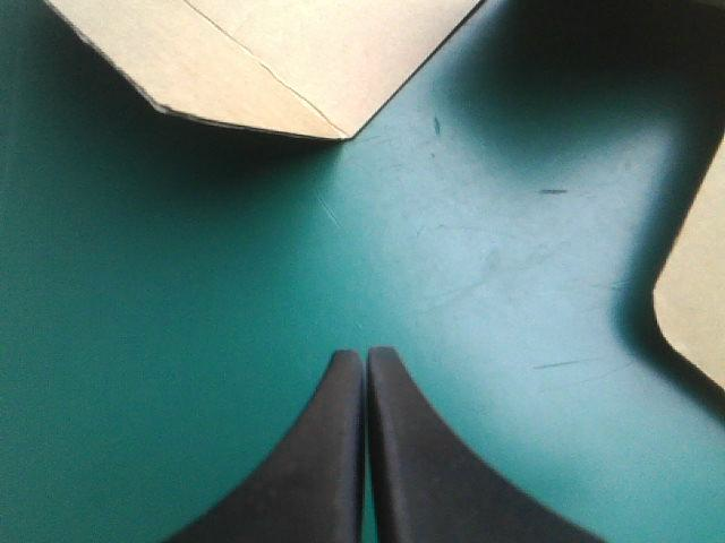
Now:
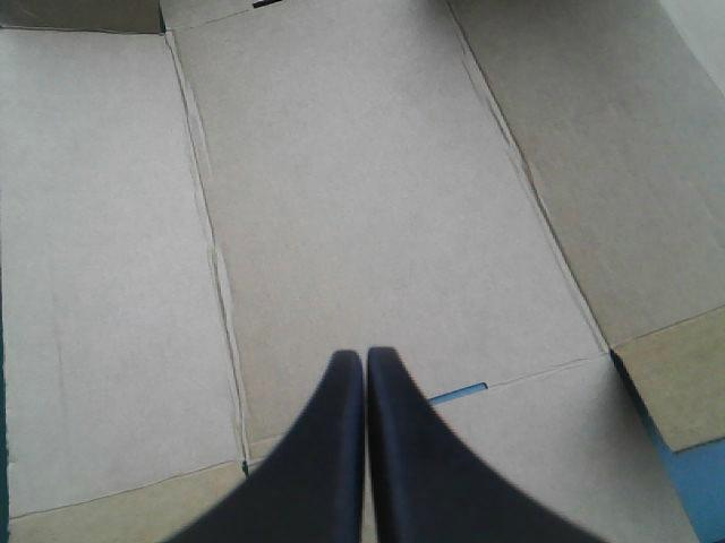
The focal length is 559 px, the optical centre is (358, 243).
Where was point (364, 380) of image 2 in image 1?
on the gripper
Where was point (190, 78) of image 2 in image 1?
out of view
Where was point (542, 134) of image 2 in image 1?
out of view
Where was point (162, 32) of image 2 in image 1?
out of view
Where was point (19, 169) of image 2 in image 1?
out of view
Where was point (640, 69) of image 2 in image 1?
out of view
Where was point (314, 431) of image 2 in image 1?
on the gripper
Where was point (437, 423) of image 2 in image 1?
on the gripper
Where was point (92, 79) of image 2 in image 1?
out of view
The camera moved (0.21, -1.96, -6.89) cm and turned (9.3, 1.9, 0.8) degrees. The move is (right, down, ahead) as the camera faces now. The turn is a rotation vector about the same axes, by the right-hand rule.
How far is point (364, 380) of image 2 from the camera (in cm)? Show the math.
Same point in image 1: it moves with the camera, so can't triangulate
Depth: about 10.1 cm
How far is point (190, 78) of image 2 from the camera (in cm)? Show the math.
Same point in image 1: out of view, so can't triangulate
Depth: about 34.8 cm
